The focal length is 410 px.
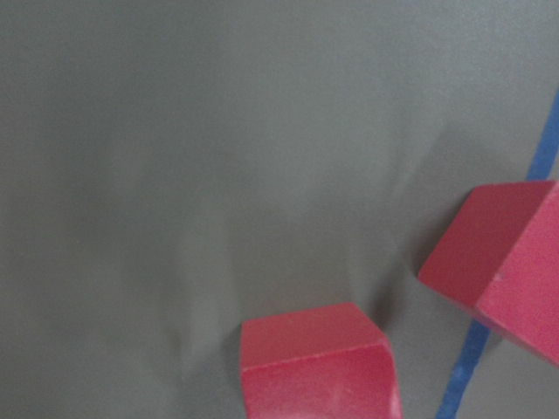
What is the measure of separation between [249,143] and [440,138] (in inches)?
3.30

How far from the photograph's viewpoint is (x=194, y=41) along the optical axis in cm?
17.1

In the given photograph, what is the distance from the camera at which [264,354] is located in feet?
0.46

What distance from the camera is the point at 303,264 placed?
177 millimetres

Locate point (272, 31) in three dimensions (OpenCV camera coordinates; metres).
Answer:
(-0.003, -0.076, 0.172)

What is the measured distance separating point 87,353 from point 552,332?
18.0 centimetres

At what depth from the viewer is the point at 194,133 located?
0.17 m

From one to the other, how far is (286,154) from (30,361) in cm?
14.1

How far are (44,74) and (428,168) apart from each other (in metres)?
0.17

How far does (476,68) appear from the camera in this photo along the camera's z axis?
6.97 inches

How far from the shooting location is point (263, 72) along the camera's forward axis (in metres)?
0.17

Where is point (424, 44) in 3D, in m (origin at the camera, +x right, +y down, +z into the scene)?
(0.063, -0.072, 0.176)

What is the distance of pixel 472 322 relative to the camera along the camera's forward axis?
18.2 centimetres

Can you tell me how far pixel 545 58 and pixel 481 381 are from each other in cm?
14.8

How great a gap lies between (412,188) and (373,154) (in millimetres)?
23

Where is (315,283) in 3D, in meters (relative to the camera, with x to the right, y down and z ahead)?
(0.016, 0.032, 0.178)

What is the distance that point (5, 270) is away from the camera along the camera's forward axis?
17.1cm

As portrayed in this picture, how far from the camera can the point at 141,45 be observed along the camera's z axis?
0.17 m
